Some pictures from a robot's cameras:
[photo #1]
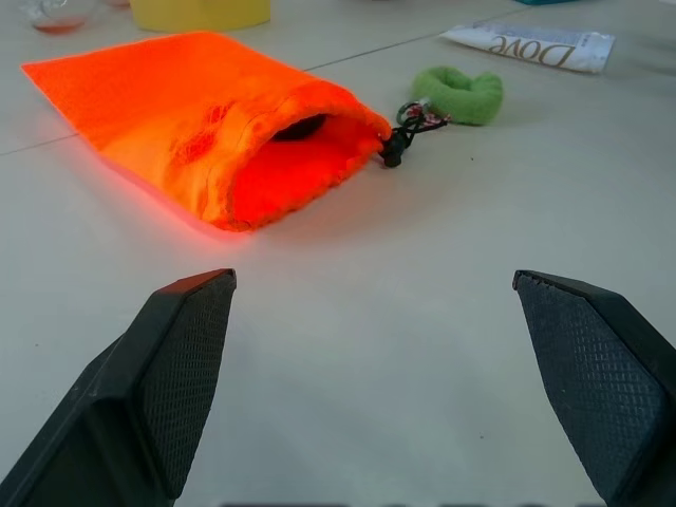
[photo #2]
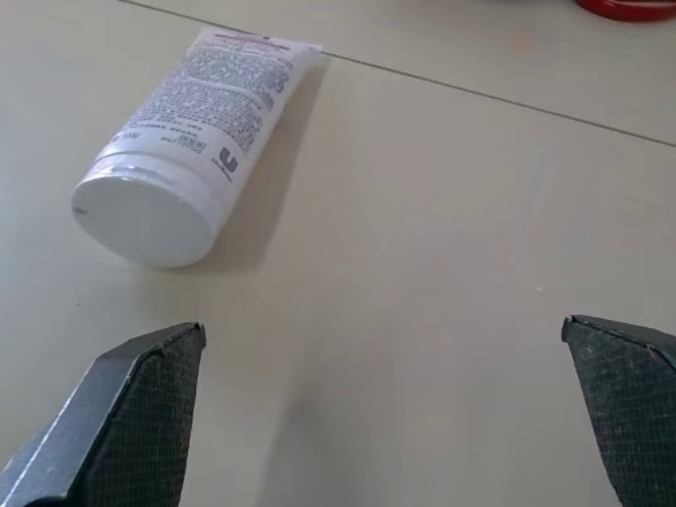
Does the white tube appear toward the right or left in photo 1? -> right
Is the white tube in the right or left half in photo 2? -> left
